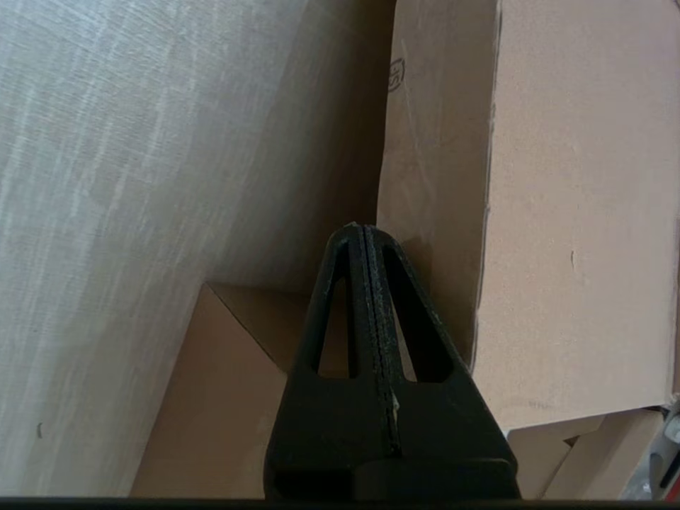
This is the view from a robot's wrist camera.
How much distance lies between the spot at pixel (221, 324) and the spot at pixel (679, 120), point to point?
Options: 19 inches | 45 inches | 13 inches | 30 inches
Answer:
13 inches
Which of the spot at pixel (17, 264) and the spot at pixel (679, 120) is at the greater distance from the camera?
Options: the spot at pixel (679, 120) | the spot at pixel (17, 264)
Answer:
the spot at pixel (679, 120)
Find the distance between the spot at pixel (564, 245) and the camera.
Options: 5 inches | 8 inches
Answer:
8 inches
What's the depth to the spot at pixel (13, 455)?
Options: 5 inches | 8 inches
Answer:
8 inches
The spot at pixel (17, 264) is how far from the spot at pixel (13, 455)?
Options: 6 inches | 8 inches | 4 inches
Answer:
4 inches
Of the spot at pixel (150, 352) and the spot at pixel (234, 328), which lies nearer to the camera?
Options: the spot at pixel (234, 328) | the spot at pixel (150, 352)
Answer:
the spot at pixel (234, 328)
